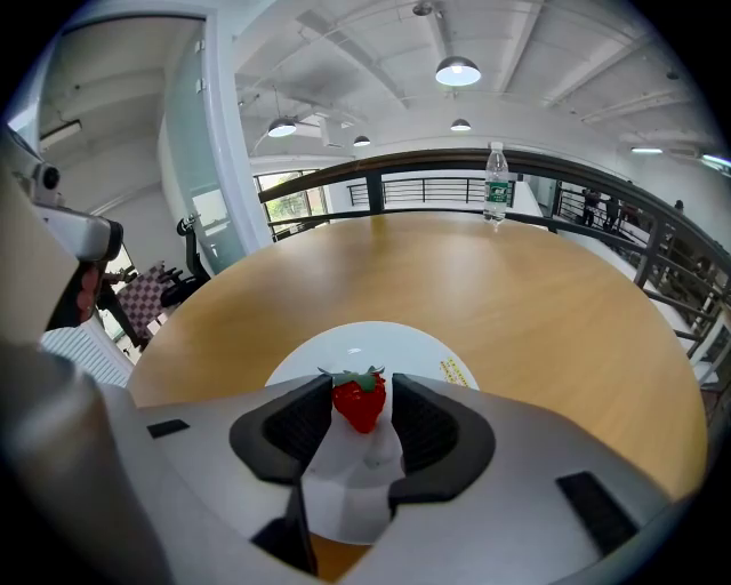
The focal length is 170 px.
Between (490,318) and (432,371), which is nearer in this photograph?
(432,371)

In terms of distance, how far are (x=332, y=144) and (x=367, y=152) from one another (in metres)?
2.554

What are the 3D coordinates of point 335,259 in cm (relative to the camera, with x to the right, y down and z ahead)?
(-5.5, -5.4, 33.0)

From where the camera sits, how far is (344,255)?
1.122ft

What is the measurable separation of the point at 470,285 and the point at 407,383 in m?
0.170

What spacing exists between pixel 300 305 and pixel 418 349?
6.16 inches

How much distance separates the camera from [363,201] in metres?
6.805

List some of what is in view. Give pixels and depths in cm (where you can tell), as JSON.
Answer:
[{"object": "dark railing", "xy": [400, 163], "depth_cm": 58.2}, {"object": "white ceiling", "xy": [343, 45]}]

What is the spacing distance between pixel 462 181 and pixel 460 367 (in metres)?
7.517

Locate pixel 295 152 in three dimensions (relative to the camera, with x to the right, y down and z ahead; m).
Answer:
(-2.058, -4.100, 4.204)

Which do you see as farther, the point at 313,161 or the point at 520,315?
the point at 313,161

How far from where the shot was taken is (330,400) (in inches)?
3.84

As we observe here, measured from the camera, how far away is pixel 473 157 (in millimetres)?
449

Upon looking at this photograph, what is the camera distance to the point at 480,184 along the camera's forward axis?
5.106 m

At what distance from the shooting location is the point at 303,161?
4.798 metres

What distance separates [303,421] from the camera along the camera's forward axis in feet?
0.232

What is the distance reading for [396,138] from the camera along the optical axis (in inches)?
202.60
